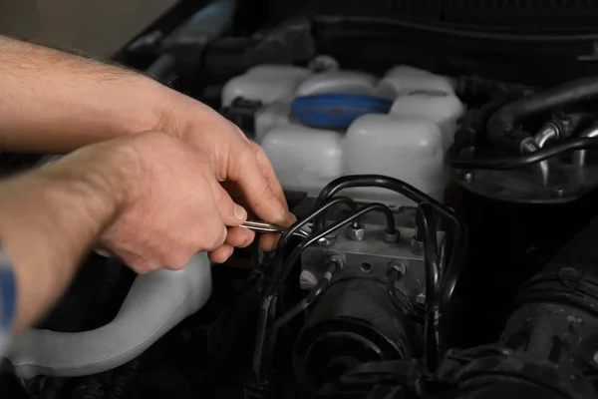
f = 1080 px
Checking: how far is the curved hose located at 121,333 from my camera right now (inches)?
42
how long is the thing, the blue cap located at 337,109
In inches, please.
5
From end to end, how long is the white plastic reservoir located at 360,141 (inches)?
11
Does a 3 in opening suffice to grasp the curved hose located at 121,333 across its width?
yes
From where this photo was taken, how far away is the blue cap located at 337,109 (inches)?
51
